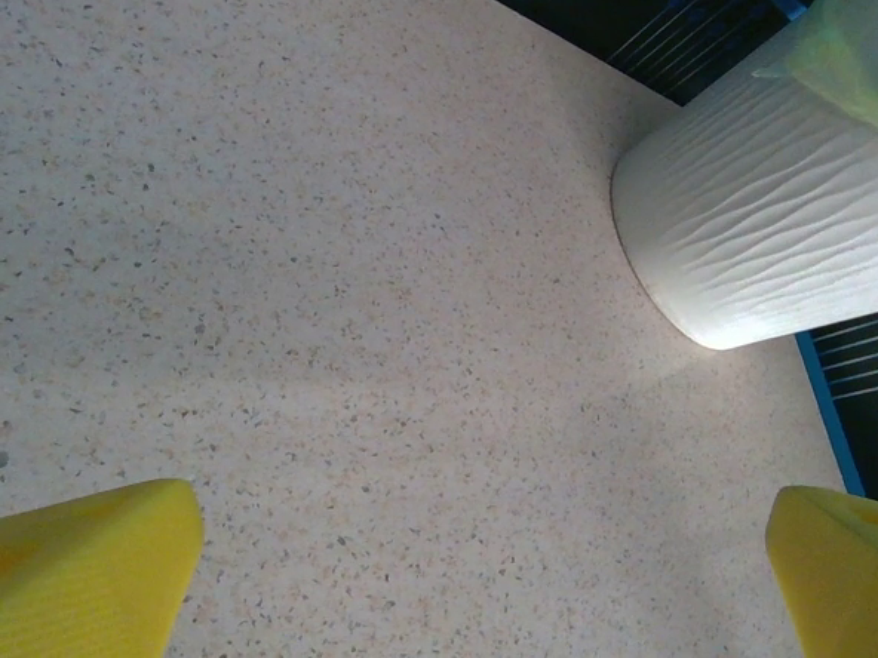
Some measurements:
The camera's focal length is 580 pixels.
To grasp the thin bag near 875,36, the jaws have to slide right.
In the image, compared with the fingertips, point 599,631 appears lower.
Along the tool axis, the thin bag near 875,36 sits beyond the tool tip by 0.30 m.
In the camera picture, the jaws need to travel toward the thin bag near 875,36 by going up.
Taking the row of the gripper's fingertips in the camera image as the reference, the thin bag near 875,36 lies above it.
